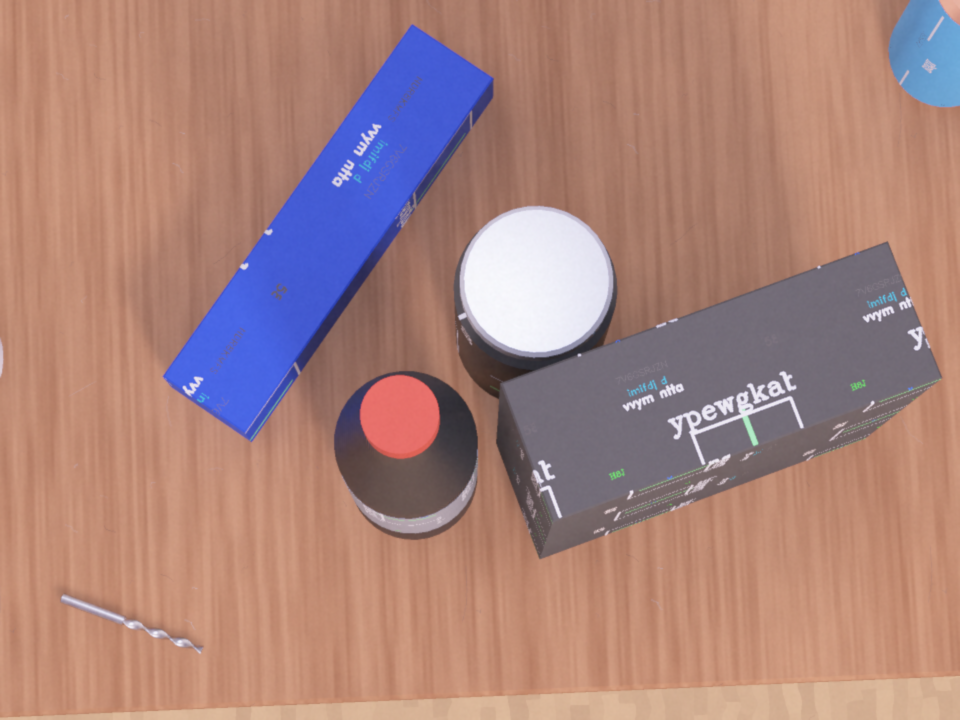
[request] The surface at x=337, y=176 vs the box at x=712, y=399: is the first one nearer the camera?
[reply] no
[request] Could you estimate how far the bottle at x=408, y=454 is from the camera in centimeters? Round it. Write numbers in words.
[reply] one hundred one centimetres
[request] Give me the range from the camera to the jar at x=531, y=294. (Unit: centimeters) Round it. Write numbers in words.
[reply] one hundred ten centimetres
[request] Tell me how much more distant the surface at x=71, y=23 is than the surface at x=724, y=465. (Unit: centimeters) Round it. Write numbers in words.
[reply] twenty centimetres
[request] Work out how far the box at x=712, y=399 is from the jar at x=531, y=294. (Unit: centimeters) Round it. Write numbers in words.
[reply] eleven centimetres
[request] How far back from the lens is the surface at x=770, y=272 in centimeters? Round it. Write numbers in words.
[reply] one hundred twenty-five centimetres
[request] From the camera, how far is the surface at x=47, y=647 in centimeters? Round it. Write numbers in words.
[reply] one hundred twenty-two centimetres
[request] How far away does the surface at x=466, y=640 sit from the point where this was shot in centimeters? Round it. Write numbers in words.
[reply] one hundred twenty-two centimetres
